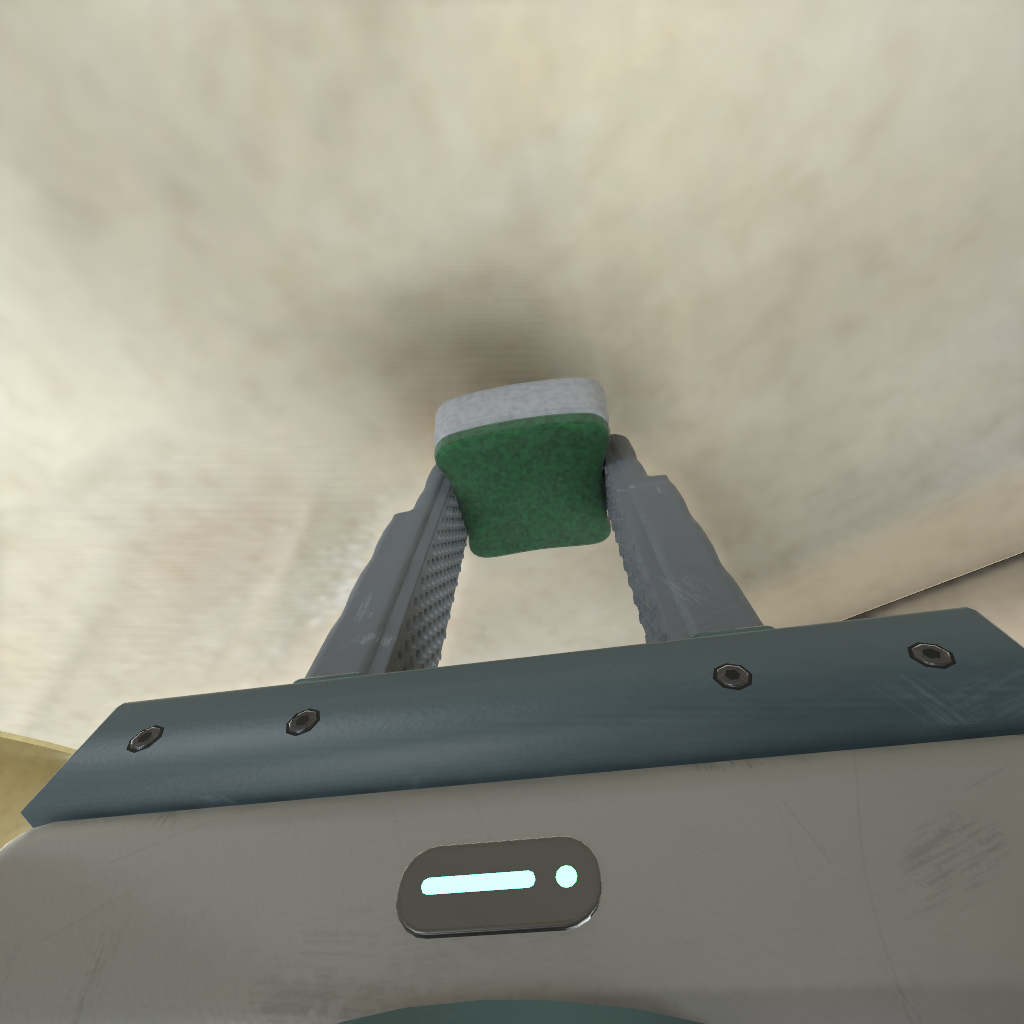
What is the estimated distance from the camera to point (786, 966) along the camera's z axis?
4.1 cm

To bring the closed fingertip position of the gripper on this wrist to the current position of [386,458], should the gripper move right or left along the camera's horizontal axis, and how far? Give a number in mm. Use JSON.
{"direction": "left", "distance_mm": 65}

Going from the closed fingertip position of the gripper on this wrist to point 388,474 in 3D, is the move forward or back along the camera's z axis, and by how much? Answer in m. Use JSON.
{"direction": "forward", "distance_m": 0.043}

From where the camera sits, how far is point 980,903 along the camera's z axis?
4.3cm

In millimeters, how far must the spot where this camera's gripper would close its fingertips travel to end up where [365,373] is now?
78

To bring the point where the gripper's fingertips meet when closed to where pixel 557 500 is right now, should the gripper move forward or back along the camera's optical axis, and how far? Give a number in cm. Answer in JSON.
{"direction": "back", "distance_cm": 2.3}

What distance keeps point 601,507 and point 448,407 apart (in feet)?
0.207

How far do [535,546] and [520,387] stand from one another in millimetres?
59

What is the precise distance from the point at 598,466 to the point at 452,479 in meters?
0.048

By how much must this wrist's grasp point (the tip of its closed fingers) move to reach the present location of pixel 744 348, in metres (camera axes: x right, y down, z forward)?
(0.083, -0.050, 0.001)

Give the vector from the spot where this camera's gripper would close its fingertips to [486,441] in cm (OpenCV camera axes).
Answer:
(-1.6, -0.8, -4.1)

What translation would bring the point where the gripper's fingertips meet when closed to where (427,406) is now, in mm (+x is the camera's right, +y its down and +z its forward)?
(-43, -30, 17)

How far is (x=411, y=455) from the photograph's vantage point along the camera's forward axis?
24.3 cm

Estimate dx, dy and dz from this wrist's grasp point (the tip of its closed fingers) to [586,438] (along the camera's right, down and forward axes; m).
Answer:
(0.015, -0.009, -0.042)

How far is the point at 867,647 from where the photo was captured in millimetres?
70

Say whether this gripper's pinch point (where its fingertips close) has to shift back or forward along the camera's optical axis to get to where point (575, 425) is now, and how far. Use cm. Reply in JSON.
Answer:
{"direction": "back", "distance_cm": 4.4}

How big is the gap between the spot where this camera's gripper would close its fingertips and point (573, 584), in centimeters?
12.3

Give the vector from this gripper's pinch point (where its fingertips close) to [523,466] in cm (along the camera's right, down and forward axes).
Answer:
(-0.4, -0.1, -3.4)

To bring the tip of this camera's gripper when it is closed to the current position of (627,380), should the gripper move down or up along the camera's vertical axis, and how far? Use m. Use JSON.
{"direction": "up", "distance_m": 0.040}

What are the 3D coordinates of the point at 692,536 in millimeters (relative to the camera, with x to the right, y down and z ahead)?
(41, 6, 122)
